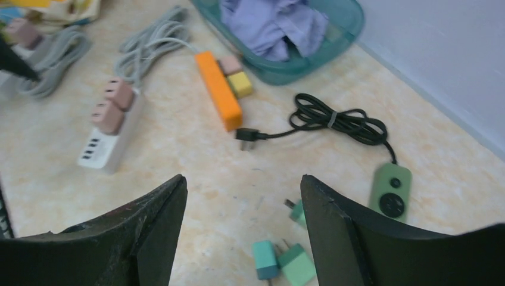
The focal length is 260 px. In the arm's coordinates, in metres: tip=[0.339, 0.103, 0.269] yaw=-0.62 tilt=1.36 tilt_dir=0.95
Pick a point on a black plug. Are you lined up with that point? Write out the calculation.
Black plug: at (248, 135)
Where the gripper would land if lowered straight down: (248, 241)
Gap right in the picture: about -0.002 m
Gap up in the picture: about 0.157 m
Picture right, in the arm's axes = (cos(yaw), sin(yaw)) = (cos(-0.62), sin(-0.62)) = (0.814, -0.581)
Picture up, in the arm's axes = (-sin(yaw), cos(yaw)) = (0.581, 0.814)
Move = gap right * picture right + gap up * picture up = -0.002 * (0.814, -0.581) + 0.157 * (0.581, 0.814) = (0.090, 0.129) m
New position = tip + move = (0.339, 0.103) + (0.090, 0.129) = (0.429, 0.232) m
Length of the move = sqrt(0.090^2 + 0.129^2) = 0.157 m
Lined up (within 0.02 m)? 0.157 >= 0.02, so no
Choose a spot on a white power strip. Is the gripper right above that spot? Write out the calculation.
White power strip: at (102, 152)
Where the gripper would land if lowered straight down: (248, 241)
Gap right in the picture: about -0.235 m
Gap up in the picture: about 0.130 m
Picture right, in the arm's axes = (cos(yaw), sin(yaw)) = (cos(-0.62), sin(-0.62)) = (0.814, -0.581)
Picture up, in the arm's axes = (-sin(yaw), cos(yaw)) = (0.581, 0.814)
Move = gap right * picture right + gap up * picture up = -0.235 * (0.814, -0.581) + 0.130 * (0.581, 0.814) = (-0.116, 0.242) m
New position = tip + move = (0.339, 0.103) + (-0.116, 0.242) = (0.223, 0.345) m
Length of the move = sqrt((-0.116)^2 + 0.242^2) = 0.268 m
Lined up (within 0.02 m)? 0.268 >= 0.02, so no
